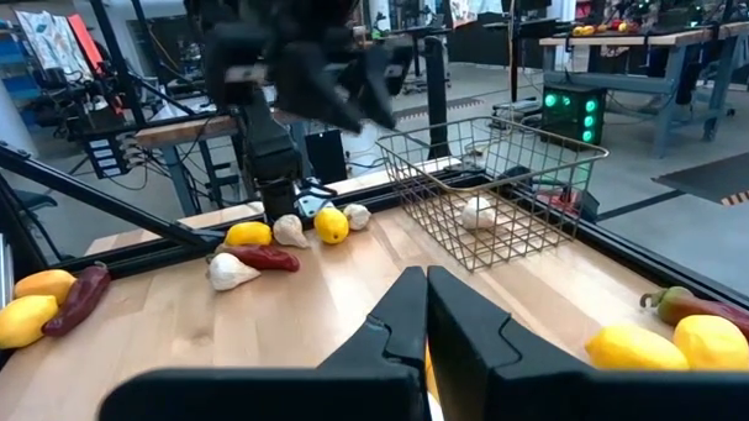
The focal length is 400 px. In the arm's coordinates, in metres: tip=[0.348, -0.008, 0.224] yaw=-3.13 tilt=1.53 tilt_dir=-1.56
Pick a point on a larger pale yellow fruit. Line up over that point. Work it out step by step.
Larger pale yellow fruit: at (710, 340)
Going straight down, the gripper lands: below the image
Gap right in the image ≈ 0.225 m
Gap up in the image ≈ 0.158 m
Image right, in the arm's axes = (cos(yaw), sin(yaw)) = (cos(-3.13), sin(-3.13)) = (-1.000, -0.012)
Image up, in the arm's axes = (-sin(yaw), cos(yaw)) = (0.012, -1.000)
Move = gap right × image right + gap up × image up = 0.225 × (-1.000, -0.012) + 0.158 × (0.012, -1.000) = (-0.223, -0.161) m
Goal = tip + move = (0.348, -0.008) + (-0.223, -0.161) = (0.125, -0.169) m
Distance to move = √((-0.223)² + (-0.161)²) = 0.275 m
Lined up before the move (within 0.02 m)? 0.275 ≥ 0.02, so no
